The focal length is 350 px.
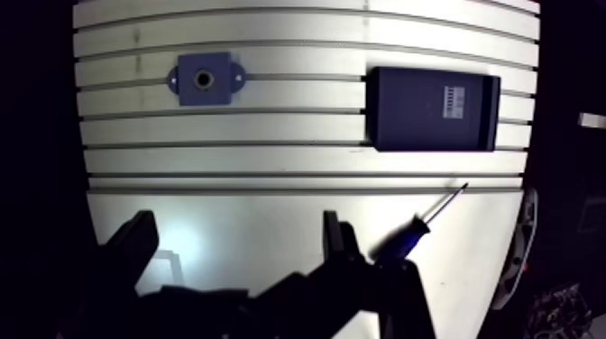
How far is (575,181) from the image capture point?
163.8 centimetres

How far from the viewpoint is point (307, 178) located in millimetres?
542

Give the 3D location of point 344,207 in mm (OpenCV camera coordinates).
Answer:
(71, 46, 547)

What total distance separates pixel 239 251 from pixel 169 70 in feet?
1.03

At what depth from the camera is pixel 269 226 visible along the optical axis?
0.55 m

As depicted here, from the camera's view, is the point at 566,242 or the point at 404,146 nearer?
the point at 404,146

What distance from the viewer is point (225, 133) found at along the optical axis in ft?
1.68

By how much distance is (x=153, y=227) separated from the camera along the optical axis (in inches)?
6.42

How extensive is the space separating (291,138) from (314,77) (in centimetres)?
9.8

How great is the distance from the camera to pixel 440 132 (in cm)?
51.6

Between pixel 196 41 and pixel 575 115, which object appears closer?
pixel 196 41

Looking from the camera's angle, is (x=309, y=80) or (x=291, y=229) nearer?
(x=309, y=80)

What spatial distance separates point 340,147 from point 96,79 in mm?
407

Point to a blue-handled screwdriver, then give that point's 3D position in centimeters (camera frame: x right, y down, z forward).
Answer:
[420, 225], at (20.0, 7.7, 54.3)

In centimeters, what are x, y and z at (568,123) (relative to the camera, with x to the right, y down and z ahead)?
(153.5, -31.9, 151.3)

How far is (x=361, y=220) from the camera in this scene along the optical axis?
556 millimetres

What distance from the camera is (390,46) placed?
1.581 feet

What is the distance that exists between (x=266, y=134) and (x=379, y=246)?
0.27 metres
